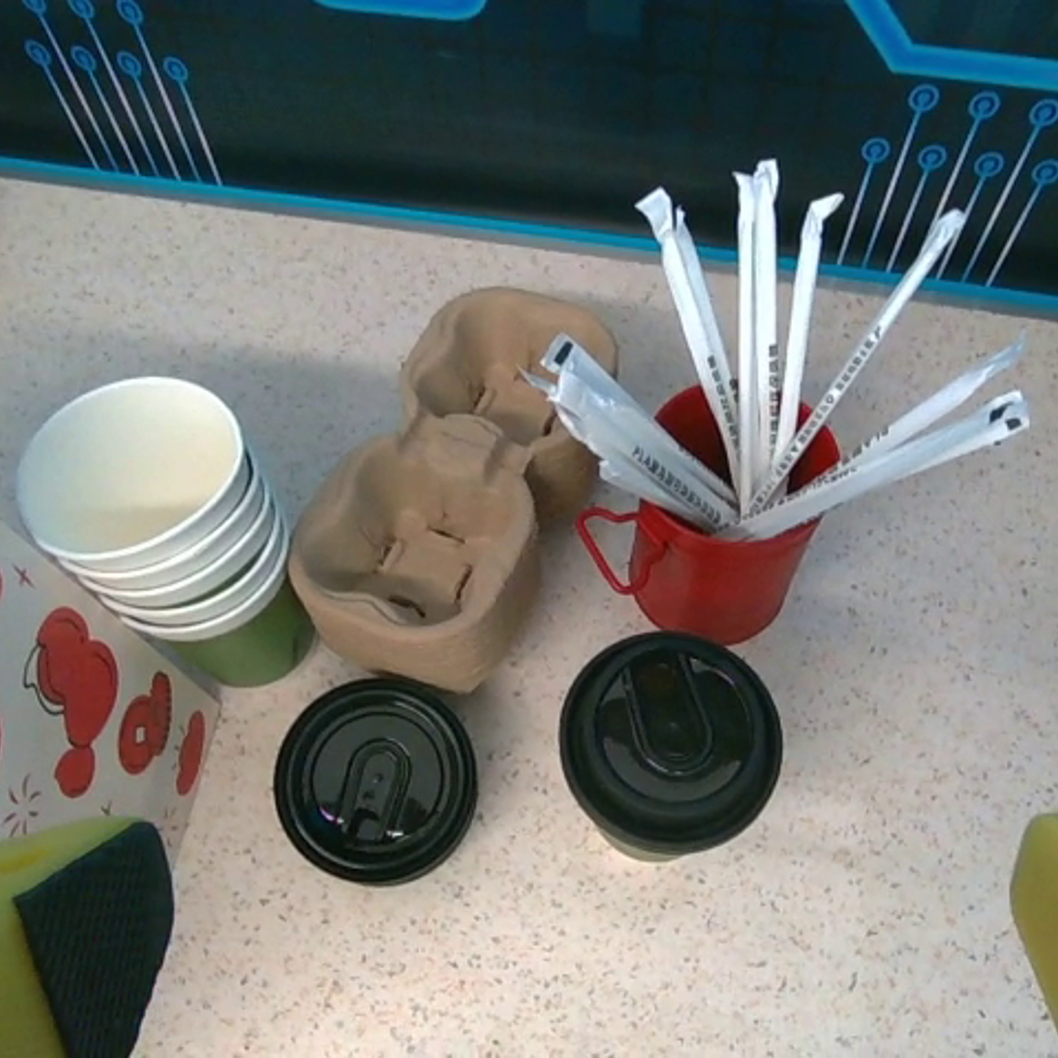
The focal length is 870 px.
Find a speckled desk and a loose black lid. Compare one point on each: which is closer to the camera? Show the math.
Speckled desk: at (922, 728), depth ≈ 45.8 cm
Loose black lid: at (375, 779), depth ≈ 40.1 cm
Comparison: 40.1 < 45.8
Answer: loose black lid
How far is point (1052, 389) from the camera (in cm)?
57.7
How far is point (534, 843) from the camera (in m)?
0.429
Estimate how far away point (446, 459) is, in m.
0.421
